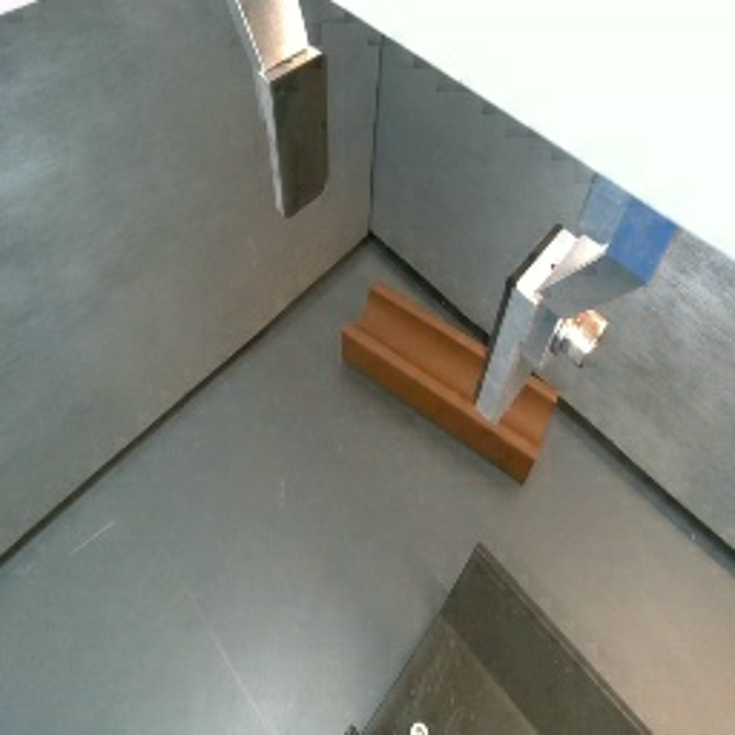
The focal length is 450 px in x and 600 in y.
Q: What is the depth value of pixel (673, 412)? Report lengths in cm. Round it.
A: 29 cm
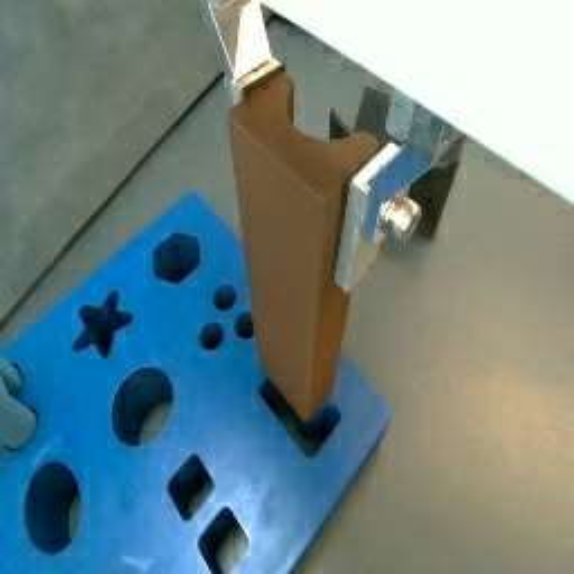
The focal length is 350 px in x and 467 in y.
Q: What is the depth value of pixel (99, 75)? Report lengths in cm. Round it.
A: 39 cm
